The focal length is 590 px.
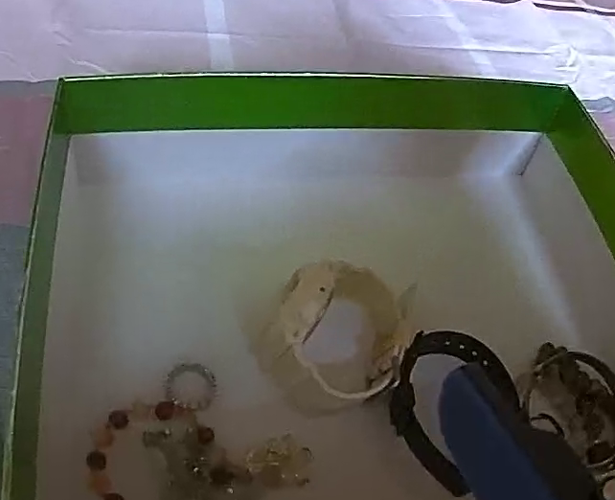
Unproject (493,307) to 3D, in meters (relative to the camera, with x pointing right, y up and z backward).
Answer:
(0.099, -0.031, -0.299)

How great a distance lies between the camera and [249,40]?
0.41 metres

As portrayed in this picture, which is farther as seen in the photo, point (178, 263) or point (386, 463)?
point (178, 263)

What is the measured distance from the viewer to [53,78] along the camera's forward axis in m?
0.35

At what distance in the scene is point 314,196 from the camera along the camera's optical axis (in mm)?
323

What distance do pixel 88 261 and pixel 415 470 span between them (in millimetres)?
181

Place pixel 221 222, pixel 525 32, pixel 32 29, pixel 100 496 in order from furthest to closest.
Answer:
pixel 525 32, pixel 32 29, pixel 221 222, pixel 100 496

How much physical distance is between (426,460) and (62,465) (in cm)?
14.9

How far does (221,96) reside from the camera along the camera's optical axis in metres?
0.27

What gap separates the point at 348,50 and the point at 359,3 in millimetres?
76

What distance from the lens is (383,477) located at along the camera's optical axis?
0.24 m

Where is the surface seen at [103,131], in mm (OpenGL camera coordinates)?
(-99, 58, -272)

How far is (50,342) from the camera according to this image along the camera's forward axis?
0.24 meters

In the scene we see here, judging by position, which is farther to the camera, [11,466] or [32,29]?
[32,29]

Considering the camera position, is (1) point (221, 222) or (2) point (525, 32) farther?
(2) point (525, 32)

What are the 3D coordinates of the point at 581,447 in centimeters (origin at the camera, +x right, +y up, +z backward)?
(13.6, -9.6, -25.3)

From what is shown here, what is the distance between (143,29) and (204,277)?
0.737 ft

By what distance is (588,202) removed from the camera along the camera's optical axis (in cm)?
30.1

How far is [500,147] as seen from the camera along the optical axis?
336mm

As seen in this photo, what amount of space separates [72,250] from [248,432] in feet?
0.40

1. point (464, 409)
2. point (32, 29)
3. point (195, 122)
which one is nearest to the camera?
point (464, 409)

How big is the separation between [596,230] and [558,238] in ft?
0.11

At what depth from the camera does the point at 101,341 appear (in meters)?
0.25
